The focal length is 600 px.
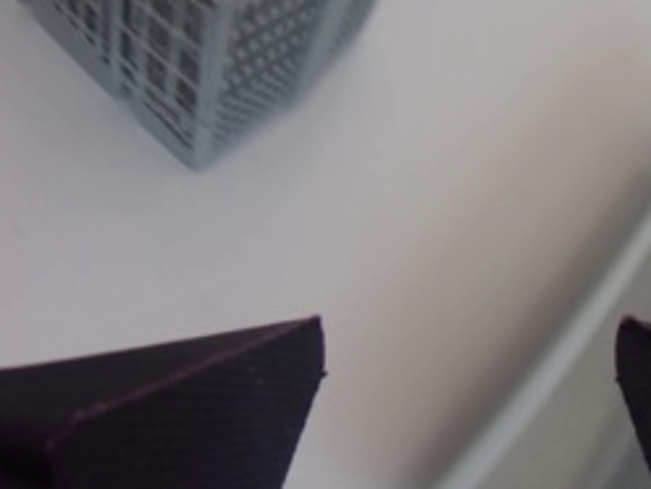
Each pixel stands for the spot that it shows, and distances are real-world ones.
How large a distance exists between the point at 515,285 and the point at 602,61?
0.704 ft

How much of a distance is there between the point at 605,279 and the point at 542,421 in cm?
7.7

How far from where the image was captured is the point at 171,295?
26.1 centimetres

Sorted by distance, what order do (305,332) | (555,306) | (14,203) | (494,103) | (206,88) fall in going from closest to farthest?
(305,332) < (206,88) < (14,203) < (555,306) < (494,103)

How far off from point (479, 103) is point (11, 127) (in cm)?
27.0

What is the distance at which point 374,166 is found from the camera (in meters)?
0.313

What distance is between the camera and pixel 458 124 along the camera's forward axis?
13.28 inches

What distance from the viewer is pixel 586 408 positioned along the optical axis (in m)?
0.276

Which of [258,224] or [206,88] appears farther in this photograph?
[258,224]

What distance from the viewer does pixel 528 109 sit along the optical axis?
35.7 centimetres

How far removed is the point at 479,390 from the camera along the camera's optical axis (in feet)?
0.891

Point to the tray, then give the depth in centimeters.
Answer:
(578, 471), 26.0 centimeters

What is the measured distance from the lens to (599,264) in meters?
0.319

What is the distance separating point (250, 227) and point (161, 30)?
10.2 centimetres

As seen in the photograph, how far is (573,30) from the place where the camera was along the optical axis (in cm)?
40.5

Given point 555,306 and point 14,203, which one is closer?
point 14,203

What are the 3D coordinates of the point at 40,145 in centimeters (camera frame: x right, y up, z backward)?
(-14.5, 4.4, -27.3)

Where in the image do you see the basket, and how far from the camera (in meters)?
[161, 24], 0.216 meters

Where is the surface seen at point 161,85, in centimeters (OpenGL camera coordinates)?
(-7.4, 6.6, -24.8)
